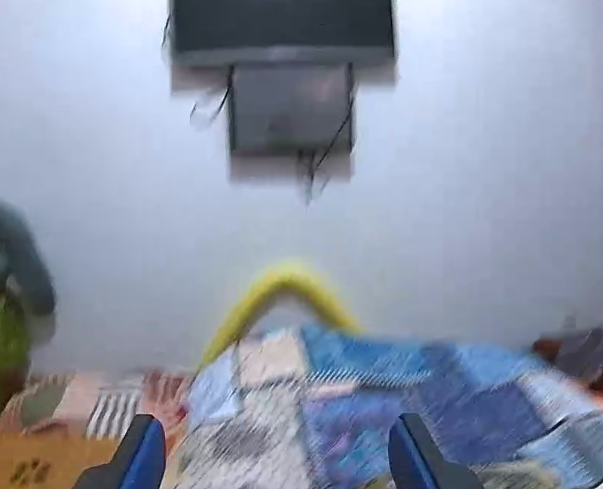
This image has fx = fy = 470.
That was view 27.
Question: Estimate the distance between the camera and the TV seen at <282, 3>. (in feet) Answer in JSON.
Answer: {"estimate_ft": 5}

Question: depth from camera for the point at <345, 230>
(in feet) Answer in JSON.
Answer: {"estimate_ft": 5}

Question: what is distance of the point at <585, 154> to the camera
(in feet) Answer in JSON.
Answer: {"estimate_ft": 6}

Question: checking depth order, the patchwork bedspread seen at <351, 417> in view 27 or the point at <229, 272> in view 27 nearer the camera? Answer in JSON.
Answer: {"estimate": "patchwork bedspread seen at <351, 417> in view 27"}

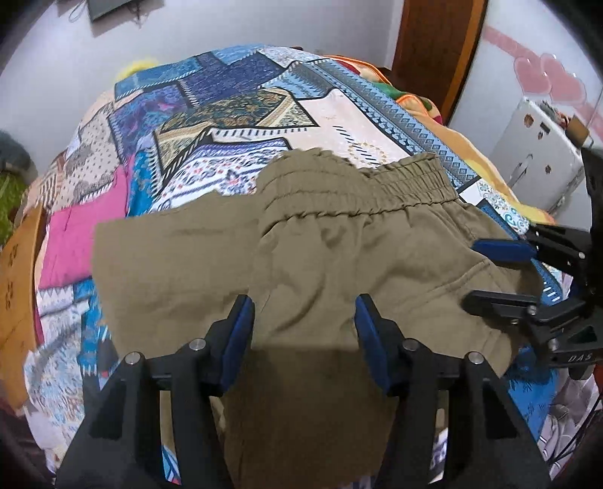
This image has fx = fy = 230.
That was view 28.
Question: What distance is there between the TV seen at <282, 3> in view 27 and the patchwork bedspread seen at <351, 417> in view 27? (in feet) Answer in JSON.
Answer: {"estimate_ft": 4}

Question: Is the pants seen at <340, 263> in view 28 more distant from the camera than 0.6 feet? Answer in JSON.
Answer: {"estimate": false}

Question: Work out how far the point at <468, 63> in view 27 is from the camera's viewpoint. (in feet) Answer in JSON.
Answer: {"estimate_ft": 5}

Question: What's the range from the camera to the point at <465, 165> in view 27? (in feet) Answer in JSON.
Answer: {"estimate_ft": 5}

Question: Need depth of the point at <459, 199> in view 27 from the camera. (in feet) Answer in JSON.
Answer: {"estimate_ft": 6}

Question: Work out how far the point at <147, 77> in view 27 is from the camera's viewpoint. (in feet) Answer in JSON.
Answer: {"estimate_ft": 5}

